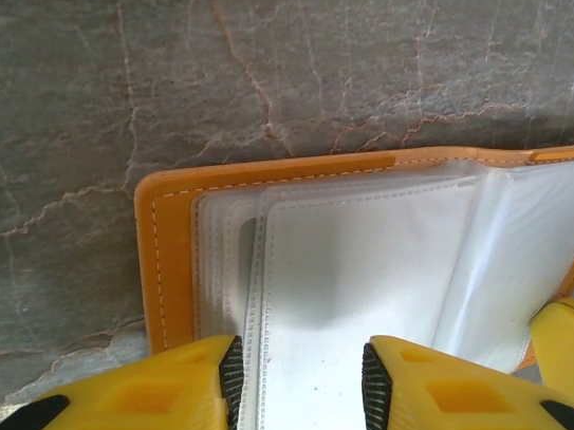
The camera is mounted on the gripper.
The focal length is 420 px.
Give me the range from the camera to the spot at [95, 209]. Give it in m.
0.082 meters
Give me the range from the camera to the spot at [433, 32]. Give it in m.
0.092 meters
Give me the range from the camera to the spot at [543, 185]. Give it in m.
0.114 meters
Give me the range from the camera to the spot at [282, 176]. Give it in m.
0.091 meters
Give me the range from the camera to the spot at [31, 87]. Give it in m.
0.068 meters
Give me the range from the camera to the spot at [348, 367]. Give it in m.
0.112 meters
